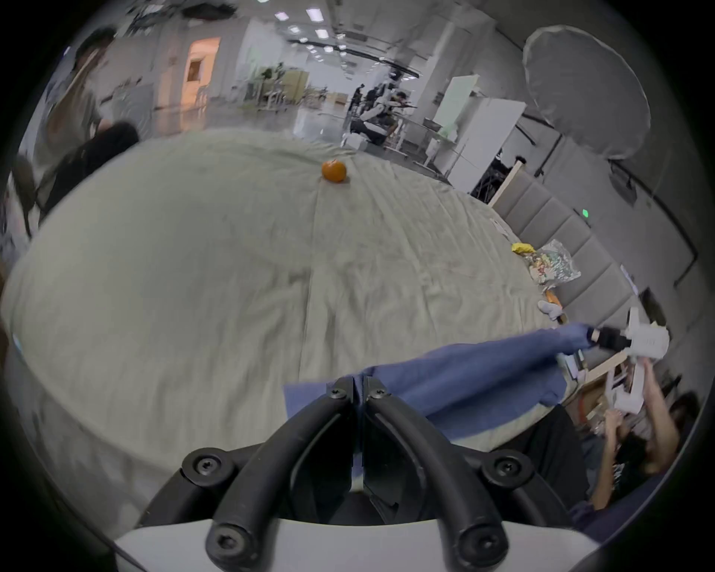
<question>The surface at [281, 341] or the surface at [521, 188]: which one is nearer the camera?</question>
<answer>The surface at [281, 341] is nearer the lens.</answer>
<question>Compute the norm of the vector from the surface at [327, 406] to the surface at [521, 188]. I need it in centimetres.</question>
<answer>Approximately 141.4 centimeters.</answer>
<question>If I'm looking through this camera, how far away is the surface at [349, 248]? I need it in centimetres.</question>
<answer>About 37.7 centimeters from the camera.</answer>
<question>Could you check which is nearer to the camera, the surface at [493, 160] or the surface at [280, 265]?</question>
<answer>The surface at [280, 265] is in front.</answer>
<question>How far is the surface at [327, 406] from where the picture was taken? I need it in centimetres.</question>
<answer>Approximately 7.8 centimeters.</answer>
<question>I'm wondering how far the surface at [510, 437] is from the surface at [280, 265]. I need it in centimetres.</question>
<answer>I get 46.2 centimeters.</answer>
